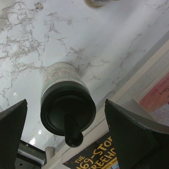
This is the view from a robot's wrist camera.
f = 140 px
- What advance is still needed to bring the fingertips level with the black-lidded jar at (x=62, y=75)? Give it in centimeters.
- Estimated 4.4 cm.
